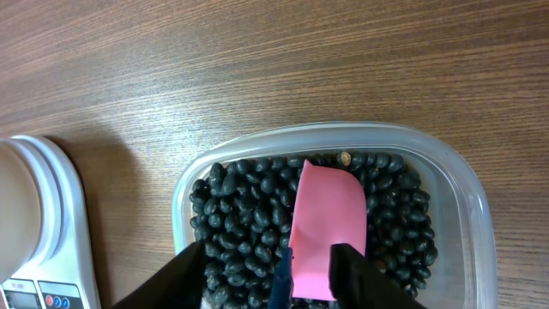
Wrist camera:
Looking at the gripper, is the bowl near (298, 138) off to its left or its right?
Looks like right.
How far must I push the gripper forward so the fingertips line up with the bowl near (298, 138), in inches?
Around 2.3 in to go.
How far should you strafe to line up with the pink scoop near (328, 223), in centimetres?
Something like 2.7 cm right.
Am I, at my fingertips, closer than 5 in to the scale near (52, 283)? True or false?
false
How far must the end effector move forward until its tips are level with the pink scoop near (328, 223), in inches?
About 1.4 in.
